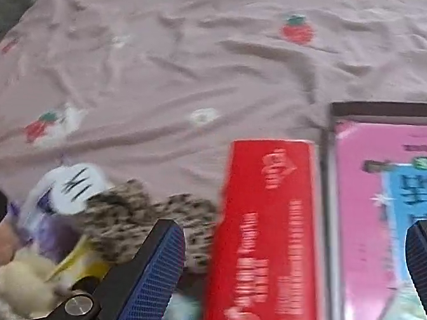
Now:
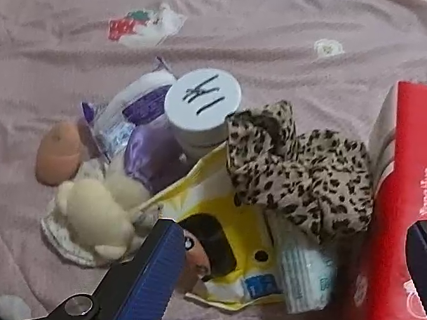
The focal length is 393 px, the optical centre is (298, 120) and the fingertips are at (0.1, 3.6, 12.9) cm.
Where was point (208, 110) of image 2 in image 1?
[80, 197]
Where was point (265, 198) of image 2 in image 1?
[124, 258]
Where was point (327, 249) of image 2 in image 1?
[188, 291]
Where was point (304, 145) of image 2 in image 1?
[160, 211]
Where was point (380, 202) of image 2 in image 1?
[215, 248]
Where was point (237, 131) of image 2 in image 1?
[93, 211]
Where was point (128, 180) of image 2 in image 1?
[42, 258]
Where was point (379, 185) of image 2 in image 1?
[215, 234]
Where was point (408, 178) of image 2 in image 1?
[234, 224]
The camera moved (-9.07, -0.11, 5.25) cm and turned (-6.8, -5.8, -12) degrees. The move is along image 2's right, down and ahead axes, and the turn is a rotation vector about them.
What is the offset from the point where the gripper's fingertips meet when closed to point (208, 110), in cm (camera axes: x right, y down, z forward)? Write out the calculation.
Same point in image 1: (80, 197)
Lens distortion: too large to triangulate
Depth ≈ 22.9 cm
Right of the camera = (x - centre x) * depth / focal length = (208 - 298) * 22.9 / 393 = -5.2 cm
Down from the camera = (y - centre y) * depth / focal length = (110 - 120) * 22.9 / 393 = -0.6 cm
Offset = (right, down, depth) - fingertips = (-5.2, -0.6, 22.9) - (0.1, 3.6, 12.9) = (-5.3, -4.2, 10.0) cm
Between the fingers? no
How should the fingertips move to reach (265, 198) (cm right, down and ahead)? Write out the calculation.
Same point in image 1: (124, 258)
Lens distortion: too large to triangulate
Depth ≈ 20.9 cm
Right of the camera = (x - centre x) * depth / focal length = (265 - 298) * 20.9 / 393 = -1.8 cm
Down from the camera = (y - centre y) * depth / focal length = (198 - 120) * 20.9 / 393 = 4.1 cm
Offset = (right, down, depth) - fingertips = (-1.8, 4.1, 20.9) - (0.1, 3.6, 12.9) = (-1.9, 0.5, 8.0) cm
Between the fingers? no
